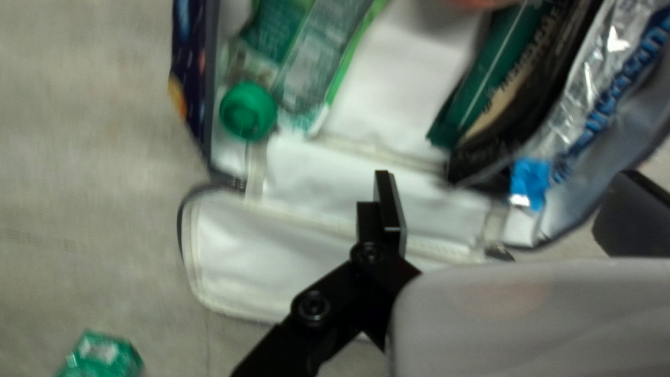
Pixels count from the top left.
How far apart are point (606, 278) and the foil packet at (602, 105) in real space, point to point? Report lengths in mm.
156 millimetres

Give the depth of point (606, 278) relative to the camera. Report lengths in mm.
76 millimetres

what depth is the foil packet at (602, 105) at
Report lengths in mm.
193 millimetres

